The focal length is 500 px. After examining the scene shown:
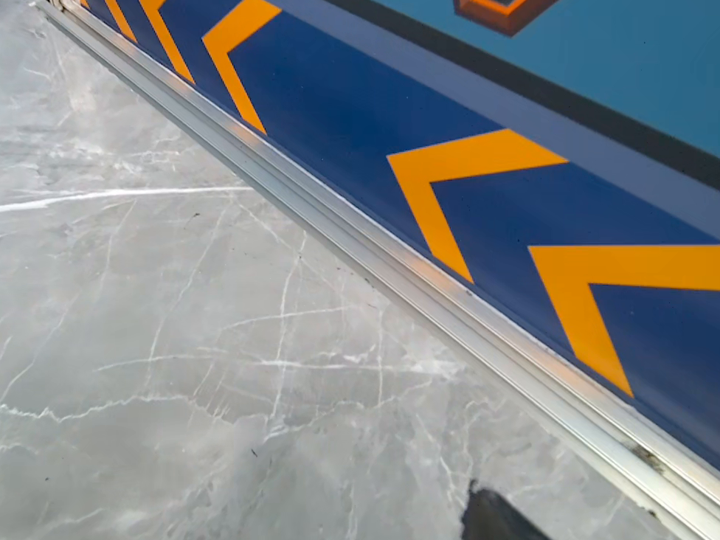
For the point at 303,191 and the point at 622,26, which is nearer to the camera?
the point at 622,26

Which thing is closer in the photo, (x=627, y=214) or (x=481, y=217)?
(x=627, y=214)

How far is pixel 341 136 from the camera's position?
30.3 centimetres

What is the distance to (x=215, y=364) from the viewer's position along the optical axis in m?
0.202

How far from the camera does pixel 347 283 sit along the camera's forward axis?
23.8 cm

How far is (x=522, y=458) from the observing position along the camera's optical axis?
0.210 m

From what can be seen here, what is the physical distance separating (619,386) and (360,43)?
201 mm

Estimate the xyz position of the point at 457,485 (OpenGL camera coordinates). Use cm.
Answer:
(3.0, -7.1, -19.9)

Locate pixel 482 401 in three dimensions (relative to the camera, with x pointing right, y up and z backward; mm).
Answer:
(44, -47, -220)

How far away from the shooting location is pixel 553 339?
294 millimetres

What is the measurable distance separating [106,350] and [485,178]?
0.629 feet

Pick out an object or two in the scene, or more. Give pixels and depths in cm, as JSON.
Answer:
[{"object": "chevron-striped skirting", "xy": [598, 201], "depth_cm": 23.7}]

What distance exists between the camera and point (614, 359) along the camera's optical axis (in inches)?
10.99

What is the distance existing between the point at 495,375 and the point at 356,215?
0.425ft

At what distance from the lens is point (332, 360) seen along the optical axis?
0.215 metres

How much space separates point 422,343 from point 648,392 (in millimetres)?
115

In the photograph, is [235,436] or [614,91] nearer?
[235,436]

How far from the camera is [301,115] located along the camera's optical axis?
0.314 meters
